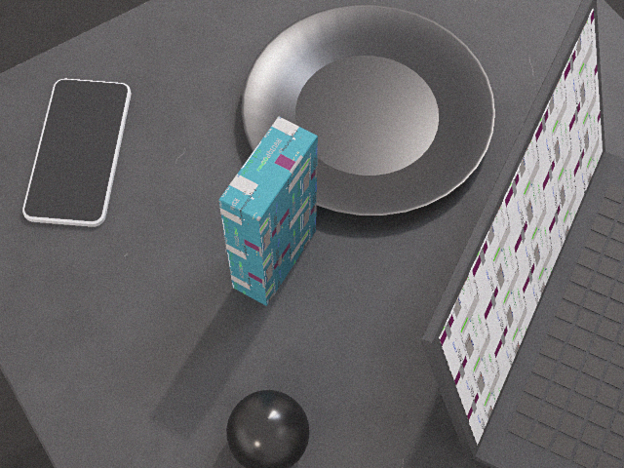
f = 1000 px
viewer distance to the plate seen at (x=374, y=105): 979 millimeters.
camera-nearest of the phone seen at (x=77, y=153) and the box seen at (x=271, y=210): The box.
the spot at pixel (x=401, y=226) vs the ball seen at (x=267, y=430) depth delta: 155 millimeters.
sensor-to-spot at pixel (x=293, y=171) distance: 761 millimeters.
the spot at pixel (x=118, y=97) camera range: 977 millimeters.
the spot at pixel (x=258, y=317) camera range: 881 millimeters.
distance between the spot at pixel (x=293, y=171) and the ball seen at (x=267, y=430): 201 millimeters.
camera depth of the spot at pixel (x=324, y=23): 1008 millimeters.
